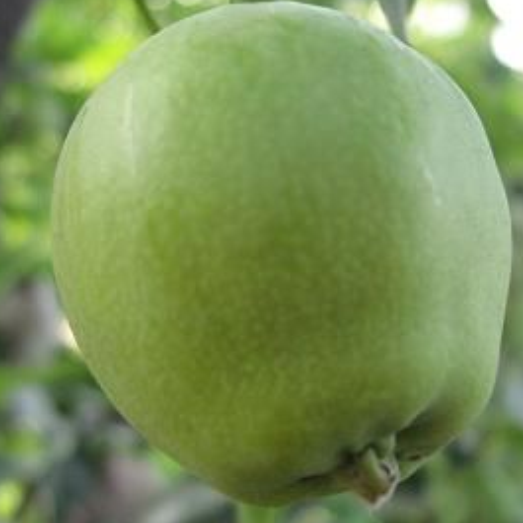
- How far is the green pear from me, looking through this camera?
- 269 mm
- What would you say the width of the green pear is?
- 64 mm
